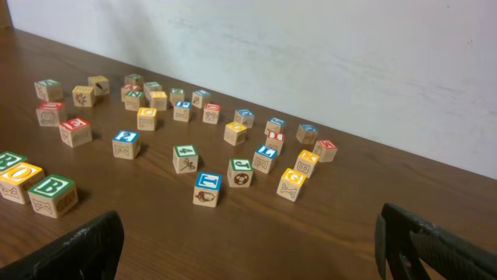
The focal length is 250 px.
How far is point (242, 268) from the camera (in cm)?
26.2
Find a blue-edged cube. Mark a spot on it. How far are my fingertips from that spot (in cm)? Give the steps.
Where the fingertips would meet: pixel (245, 231), depth ≈ 9.5 cm
Blue-edged cube: pixel (207, 183), depth ≈ 31.5 cm
Ahead = object depth − fingertip depth = 31.5 − 9.5 = 22.0 cm
Right of the fingertips ≈ -4.8 cm
Down from the fingertips ≈ 2.1 cm
Straight-line distance = √(ahead² + right² + down²) = √(22.0² + (-4.8)² + 2.1²) = 22.6 cm
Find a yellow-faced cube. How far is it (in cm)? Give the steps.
Pixel: (23, 175)
Edges: (13, 201), (26, 163)
Size in pixels = √((26 − 13)² + (201 − 163)²) = 40 px
True size ≈ 4.2 cm
Distance from the camera = focal length × true size ÷ size in pixels = 250 × 4.2 ÷ 40 = 26.2 cm
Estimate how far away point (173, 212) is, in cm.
30.7
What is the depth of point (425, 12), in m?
0.46
